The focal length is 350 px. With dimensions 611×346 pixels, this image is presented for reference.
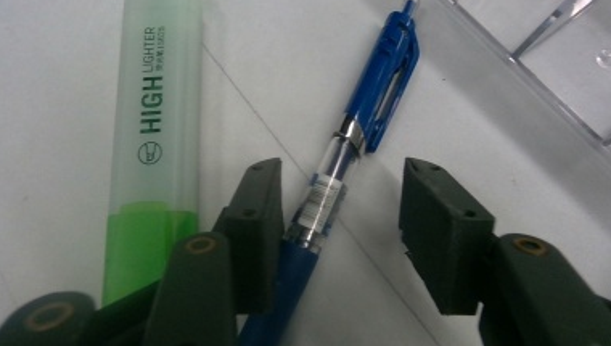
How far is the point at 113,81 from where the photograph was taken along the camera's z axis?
123 mm

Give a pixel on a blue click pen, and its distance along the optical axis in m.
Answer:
(373, 87), 0.112 m

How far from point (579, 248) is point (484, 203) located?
32mm

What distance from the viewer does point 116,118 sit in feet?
0.353

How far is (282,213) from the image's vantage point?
10.9 cm

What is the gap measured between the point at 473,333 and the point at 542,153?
0.064 m

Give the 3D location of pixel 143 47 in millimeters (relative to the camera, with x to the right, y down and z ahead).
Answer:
(-51, -40, 110)

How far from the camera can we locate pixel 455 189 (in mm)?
77

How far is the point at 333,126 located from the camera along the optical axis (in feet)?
0.389

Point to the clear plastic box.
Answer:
(550, 53)

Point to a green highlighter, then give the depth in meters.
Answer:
(151, 135), 0.103 meters

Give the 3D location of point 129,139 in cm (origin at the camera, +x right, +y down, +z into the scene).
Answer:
(-5.2, -1.0, 10.3)

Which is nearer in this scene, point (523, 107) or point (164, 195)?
point (164, 195)

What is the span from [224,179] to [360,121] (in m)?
0.048

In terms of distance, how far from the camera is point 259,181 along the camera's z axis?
3.28 inches

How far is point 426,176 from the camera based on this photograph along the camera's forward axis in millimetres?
83

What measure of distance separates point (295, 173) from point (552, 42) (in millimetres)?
106

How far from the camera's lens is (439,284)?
2.87 inches

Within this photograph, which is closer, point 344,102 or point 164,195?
point 164,195
